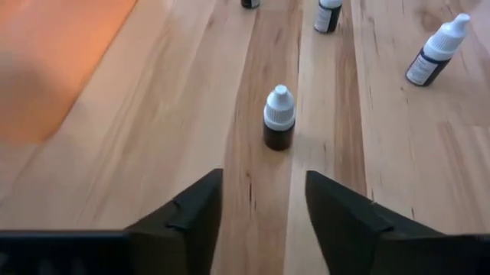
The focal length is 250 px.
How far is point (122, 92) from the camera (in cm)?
19.1
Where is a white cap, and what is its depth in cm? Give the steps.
Position in the image: (279, 110)
Opposite edges: (264, 107), (294, 107)
Size in pixels = 294 − 264 = 30 px
Actual size ≈ 1.5 cm
Depth = focal length × actual size / size in pixels = 250 × 1.5 / 30 = 12.5 cm
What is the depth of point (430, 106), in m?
0.166
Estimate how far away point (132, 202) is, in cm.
14.6
